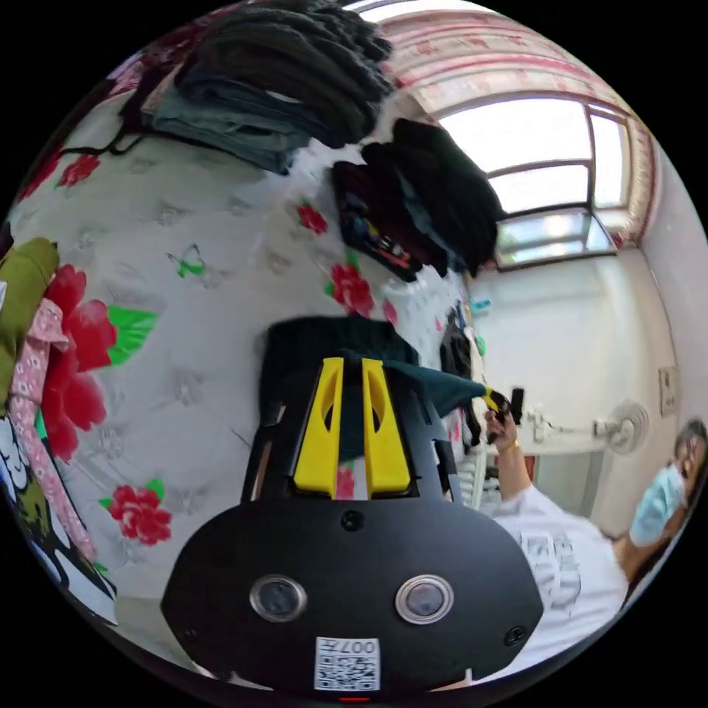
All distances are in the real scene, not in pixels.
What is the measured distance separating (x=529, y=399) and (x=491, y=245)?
6.780ft

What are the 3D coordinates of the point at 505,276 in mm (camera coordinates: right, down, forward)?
(1766, -986, 1969)

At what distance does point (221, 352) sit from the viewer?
0.245m

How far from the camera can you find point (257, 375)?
0.284 metres

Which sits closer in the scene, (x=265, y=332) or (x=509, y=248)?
(x=265, y=332)

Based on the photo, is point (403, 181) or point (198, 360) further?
point (403, 181)

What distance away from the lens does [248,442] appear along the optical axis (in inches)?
10.12

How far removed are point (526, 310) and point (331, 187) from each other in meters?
2.381

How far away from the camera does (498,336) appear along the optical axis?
2036mm

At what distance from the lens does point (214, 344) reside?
0.782ft

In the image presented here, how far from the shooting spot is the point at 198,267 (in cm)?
22.1

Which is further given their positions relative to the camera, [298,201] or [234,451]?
[298,201]

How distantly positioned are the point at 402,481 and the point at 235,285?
321 mm

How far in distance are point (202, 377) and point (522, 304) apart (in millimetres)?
2708

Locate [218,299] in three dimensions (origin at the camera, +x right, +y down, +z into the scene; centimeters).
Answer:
(-19.3, -8.4, 24.6)

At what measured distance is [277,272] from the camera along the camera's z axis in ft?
1.076

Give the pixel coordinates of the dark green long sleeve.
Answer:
[302, 347]

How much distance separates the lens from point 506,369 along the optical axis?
6.374ft
